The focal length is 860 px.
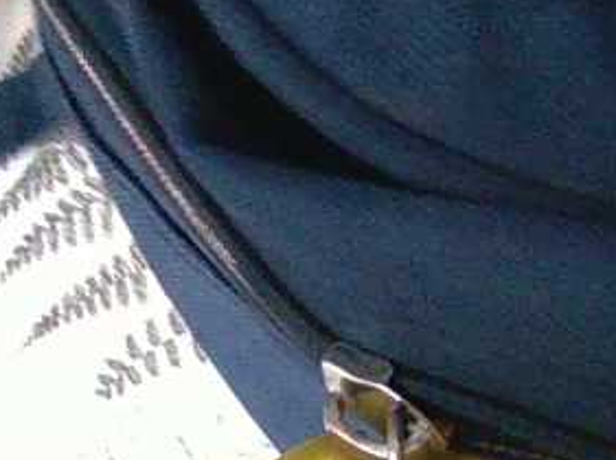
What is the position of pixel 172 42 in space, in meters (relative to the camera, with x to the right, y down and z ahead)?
(-0.015, -0.021, 0.094)

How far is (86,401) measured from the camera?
0.185 m

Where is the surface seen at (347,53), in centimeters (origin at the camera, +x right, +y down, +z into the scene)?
(0.4, -1.7, 8.0)

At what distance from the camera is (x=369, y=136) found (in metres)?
0.082

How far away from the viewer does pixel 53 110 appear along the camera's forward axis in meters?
0.213

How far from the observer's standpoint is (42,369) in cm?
19.1

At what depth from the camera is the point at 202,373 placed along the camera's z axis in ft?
0.587

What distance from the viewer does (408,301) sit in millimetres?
82

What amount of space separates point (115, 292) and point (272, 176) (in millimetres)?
112

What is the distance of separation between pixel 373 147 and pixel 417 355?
0.067ft

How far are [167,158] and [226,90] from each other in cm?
1.1

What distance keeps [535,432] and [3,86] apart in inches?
7.08

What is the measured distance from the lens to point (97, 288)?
7.61 inches

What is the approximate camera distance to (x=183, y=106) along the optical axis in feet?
0.305

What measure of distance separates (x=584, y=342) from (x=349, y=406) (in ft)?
0.080

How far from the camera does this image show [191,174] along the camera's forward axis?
9.5 cm

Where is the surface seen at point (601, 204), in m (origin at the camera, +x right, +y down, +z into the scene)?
(0.025, -0.002, 0.072)

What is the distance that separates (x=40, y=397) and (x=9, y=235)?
4.0cm
